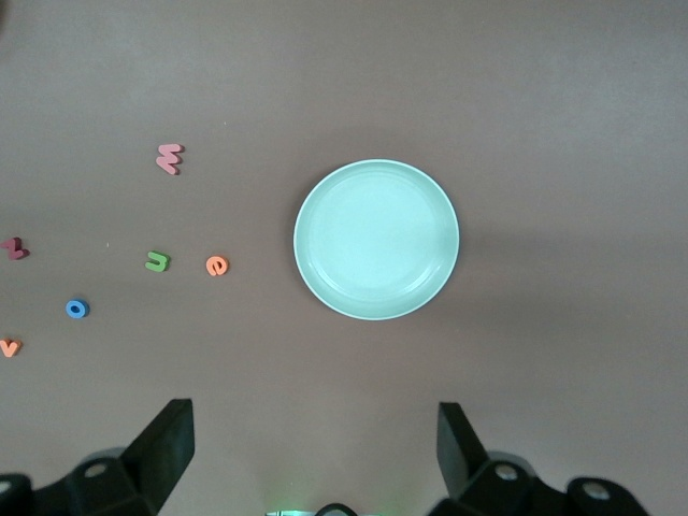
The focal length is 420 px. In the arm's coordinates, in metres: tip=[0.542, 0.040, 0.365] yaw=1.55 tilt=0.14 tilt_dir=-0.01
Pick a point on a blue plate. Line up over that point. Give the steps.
Blue plate: pixel (376, 231)
Spot straight below the gripper: (334, 232)
Offset right in the image ≈ 0.053 m
Offset up in the image ≈ 0.000 m
Image right, in the arm's axes = (cos(yaw), sin(yaw)) = (cos(1.55), sin(1.55)) = (0.021, 1.000)
Image up, in the arm's axes = (-sin(yaw), cos(yaw)) = (-1.000, 0.021)
Move = offset right × image right + offset up × image up = 0.053 × (0.021, 1.000) + 0.000 × (-1.000, 0.021) = (0.001, 0.053) m
Target = tip + move = (0.542, 0.040) + (0.001, 0.053) = (0.543, 0.093) m
Distance to move = √(0.001² + 0.053²) = 0.053 m
Already lined up (within 0.02 m)? 0.053 ≥ 0.02, so no
